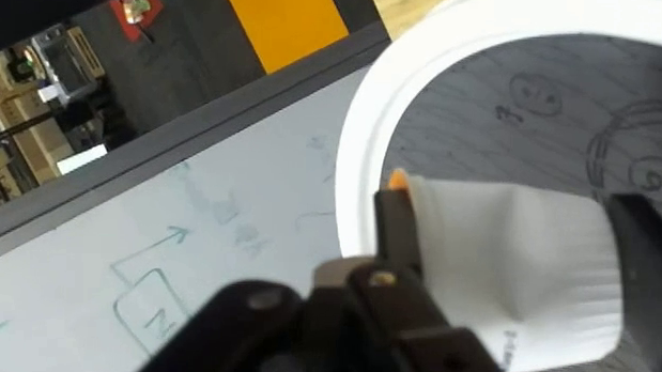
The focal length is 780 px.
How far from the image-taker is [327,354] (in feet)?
0.387

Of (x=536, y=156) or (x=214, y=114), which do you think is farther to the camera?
(x=214, y=114)

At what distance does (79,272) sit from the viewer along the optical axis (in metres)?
0.919

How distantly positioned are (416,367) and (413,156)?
0.184 m

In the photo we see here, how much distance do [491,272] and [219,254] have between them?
0.853 m

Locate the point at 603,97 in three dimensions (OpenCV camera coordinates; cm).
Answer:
(6.8, -2.2, 19.2)

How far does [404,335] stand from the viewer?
0.343ft

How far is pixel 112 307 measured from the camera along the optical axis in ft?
3.048

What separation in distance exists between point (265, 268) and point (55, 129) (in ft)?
12.303

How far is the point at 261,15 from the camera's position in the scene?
2.522 metres

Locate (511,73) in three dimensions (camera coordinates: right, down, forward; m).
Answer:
(0.050, -0.031, 0.212)

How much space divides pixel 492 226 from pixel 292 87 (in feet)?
3.011

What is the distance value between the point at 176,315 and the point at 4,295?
0.191 metres

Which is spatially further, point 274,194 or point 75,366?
point 274,194

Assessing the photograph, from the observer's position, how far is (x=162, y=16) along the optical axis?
3.234 m

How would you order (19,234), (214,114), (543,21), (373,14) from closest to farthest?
(543,21), (19,234), (214,114), (373,14)

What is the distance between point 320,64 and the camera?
109.5 cm

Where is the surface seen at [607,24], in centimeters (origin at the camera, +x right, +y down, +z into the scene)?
(6.2, -3.6, 17.1)

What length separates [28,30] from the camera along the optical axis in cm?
291.6

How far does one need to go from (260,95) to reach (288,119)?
49mm

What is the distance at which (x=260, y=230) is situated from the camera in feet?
3.353

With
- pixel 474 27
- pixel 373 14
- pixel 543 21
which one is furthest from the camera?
pixel 373 14

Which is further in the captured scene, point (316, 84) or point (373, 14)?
point (373, 14)
